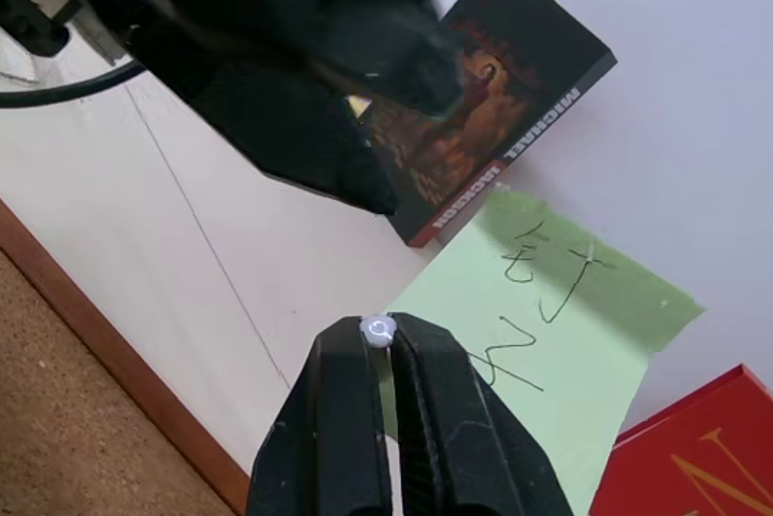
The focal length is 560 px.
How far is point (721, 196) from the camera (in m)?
0.557
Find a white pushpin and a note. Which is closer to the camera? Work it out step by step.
White pushpin: at (378, 326), depth ≈ 9.9 cm
Note: at (561, 319), depth ≈ 12.9 cm
Depths: 9.9 < 12.9
Answer: white pushpin
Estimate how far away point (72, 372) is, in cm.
22.6
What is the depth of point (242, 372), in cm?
31.3
